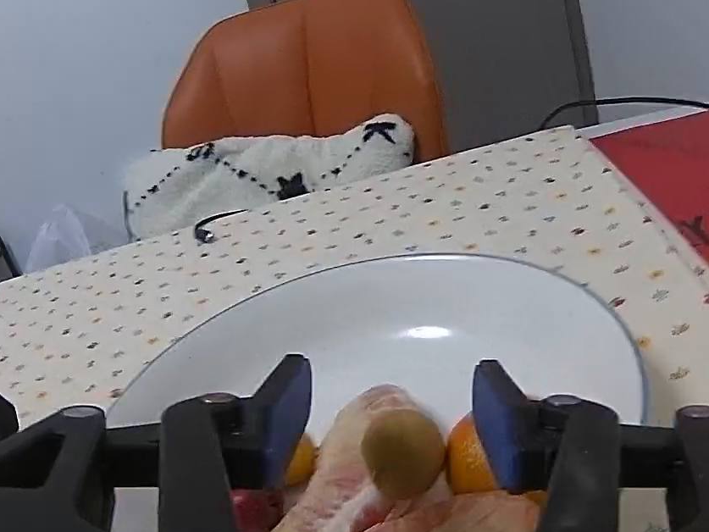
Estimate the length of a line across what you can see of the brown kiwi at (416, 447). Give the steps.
Physical size: about 2.3 cm
Endpoints: (369, 468), (442, 436)
Size in pixels = sqrt((442 - 369)^2 + (468 - 436)^2) = 80 px
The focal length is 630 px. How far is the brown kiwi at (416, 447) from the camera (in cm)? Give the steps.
Distance from the camera = focal length * physical size / size in pixels = 630 * 2.3 / 80 = 18.1 cm
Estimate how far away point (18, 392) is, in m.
0.341
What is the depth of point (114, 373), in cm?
33.8
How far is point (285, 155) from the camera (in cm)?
86.9
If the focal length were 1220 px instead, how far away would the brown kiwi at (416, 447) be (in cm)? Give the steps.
Distance from the camera = focal length * physical size / size in pixels = 1220 * 2.3 / 80 = 35.1 cm
